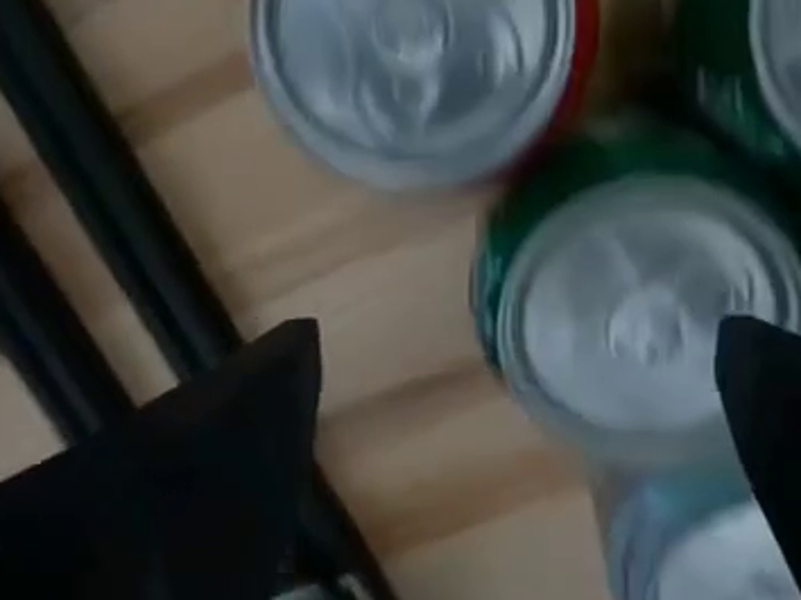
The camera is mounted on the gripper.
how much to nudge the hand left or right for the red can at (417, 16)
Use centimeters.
1.5 to the left

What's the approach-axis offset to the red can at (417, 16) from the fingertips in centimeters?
2.7

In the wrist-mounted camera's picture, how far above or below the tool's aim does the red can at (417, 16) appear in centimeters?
4.7 up

